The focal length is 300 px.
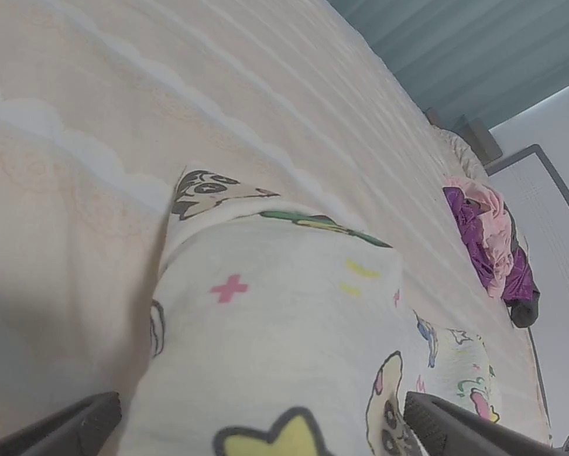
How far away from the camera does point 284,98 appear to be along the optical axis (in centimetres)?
25.0

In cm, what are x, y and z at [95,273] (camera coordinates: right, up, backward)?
(-6.0, -1.4, -8.4)

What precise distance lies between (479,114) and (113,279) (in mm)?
2198

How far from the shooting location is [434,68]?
1464 mm

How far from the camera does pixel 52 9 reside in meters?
0.113

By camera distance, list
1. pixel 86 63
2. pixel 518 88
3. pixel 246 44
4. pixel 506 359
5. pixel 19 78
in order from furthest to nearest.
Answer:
1. pixel 518 88
2. pixel 506 359
3. pixel 246 44
4. pixel 86 63
5. pixel 19 78

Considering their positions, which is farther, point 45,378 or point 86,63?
point 86,63

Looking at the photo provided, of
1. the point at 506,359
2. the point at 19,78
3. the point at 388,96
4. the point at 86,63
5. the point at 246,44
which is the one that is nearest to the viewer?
the point at 19,78

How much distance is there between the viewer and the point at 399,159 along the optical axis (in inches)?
18.16

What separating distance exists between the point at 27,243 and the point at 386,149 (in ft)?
1.446

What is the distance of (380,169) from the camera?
0.355m

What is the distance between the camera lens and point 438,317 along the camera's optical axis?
29.4 centimetres

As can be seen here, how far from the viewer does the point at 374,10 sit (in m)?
1.245

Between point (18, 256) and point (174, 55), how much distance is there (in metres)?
0.151

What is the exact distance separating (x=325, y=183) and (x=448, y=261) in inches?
11.99

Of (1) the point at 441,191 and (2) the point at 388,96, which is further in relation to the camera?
(2) the point at 388,96

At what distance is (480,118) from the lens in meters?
1.723

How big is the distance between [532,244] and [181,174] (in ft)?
5.423

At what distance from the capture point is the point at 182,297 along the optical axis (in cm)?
6.8

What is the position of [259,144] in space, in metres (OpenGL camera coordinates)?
(-0.015, 0.052, -0.186)

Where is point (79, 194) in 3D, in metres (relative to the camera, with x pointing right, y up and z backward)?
(-0.070, 0.013, -0.091)

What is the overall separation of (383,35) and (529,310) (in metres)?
1.337

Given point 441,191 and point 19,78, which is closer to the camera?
point 19,78
